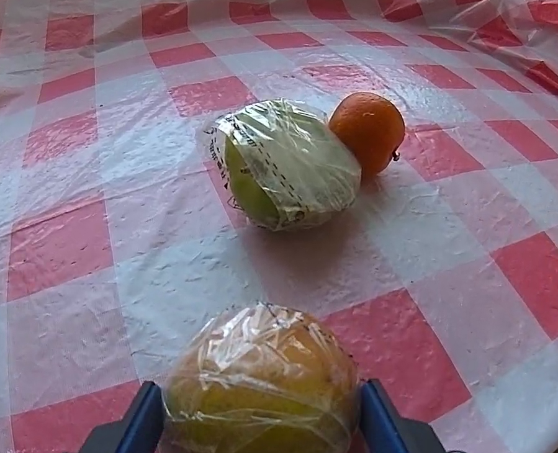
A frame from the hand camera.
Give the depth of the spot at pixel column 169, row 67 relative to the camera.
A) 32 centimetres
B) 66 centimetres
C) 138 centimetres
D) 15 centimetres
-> A
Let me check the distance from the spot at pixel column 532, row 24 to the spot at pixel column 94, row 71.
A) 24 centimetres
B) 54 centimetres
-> B
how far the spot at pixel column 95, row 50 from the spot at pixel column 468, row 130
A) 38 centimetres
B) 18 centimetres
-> A
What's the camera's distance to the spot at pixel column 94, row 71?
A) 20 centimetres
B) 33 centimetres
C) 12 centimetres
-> B
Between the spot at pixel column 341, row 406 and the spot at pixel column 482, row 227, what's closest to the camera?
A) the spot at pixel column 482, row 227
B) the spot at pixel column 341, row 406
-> B
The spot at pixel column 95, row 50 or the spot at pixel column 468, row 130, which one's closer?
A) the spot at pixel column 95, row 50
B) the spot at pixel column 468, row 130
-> B
